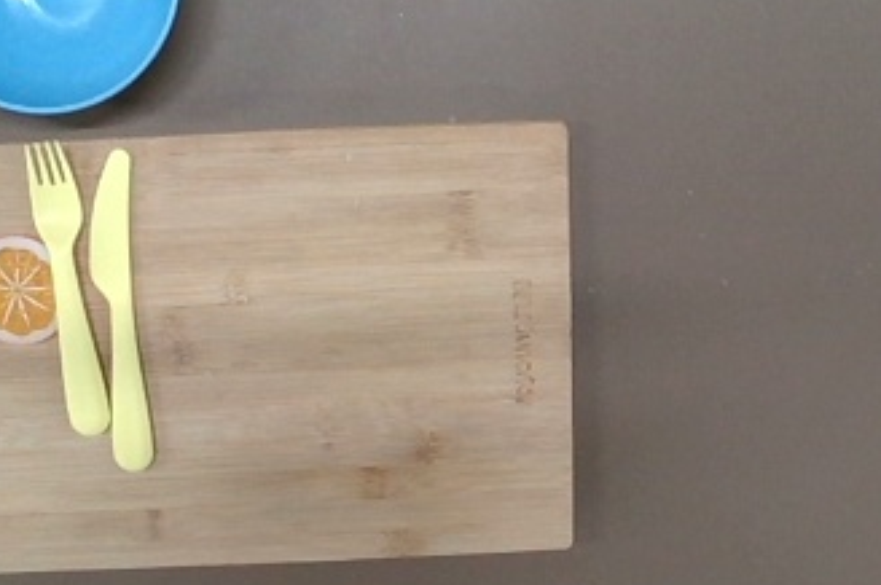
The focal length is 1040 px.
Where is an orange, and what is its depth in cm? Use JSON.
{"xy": [12, 301], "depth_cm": 55.3}
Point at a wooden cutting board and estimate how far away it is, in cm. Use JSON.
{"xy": [353, 293], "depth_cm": 55.7}
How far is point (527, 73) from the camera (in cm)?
55.5
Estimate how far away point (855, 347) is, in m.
0.579
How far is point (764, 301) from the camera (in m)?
0.574
